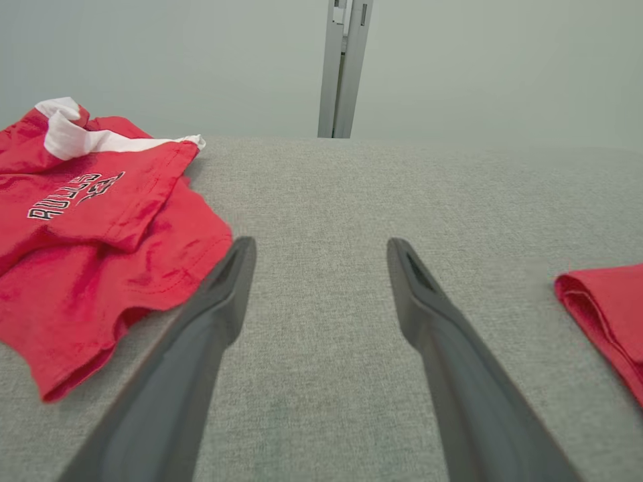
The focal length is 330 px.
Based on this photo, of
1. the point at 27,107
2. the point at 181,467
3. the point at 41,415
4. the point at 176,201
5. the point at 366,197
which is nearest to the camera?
the point at 181,467

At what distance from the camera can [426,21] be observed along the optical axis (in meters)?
0.607

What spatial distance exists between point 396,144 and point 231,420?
1.187 feet

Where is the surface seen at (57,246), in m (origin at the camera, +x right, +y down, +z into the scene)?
(-0.162, 0.003, 0.192)

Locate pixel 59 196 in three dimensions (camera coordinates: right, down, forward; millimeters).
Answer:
(-200, -34, 238)

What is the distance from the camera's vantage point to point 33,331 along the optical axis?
152 mm

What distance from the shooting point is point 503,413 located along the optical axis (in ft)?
0.187

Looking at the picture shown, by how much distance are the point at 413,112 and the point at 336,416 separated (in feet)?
2.318

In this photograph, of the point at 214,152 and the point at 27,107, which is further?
the point at 27,107

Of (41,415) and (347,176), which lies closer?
(41,415)

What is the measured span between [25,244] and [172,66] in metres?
0.535

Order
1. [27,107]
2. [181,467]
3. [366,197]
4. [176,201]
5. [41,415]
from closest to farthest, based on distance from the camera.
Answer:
[181,467] → [41,415] → [176,201] → [366,197] → [27,107]

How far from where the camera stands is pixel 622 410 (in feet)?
0.573

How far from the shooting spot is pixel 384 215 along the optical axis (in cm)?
27.4

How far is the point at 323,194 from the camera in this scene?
0.958 ft

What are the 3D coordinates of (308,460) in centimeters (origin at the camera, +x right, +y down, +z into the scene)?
(-0.6, 9.6, 14.4)

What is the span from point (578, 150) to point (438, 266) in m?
0.421

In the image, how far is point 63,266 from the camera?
181 millimetres

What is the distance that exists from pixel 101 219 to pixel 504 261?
0.921 ft

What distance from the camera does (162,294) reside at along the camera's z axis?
182mm

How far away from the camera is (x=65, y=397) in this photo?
0.148 m

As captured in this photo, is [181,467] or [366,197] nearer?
[181,467]

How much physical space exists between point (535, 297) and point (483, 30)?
25.15 inches
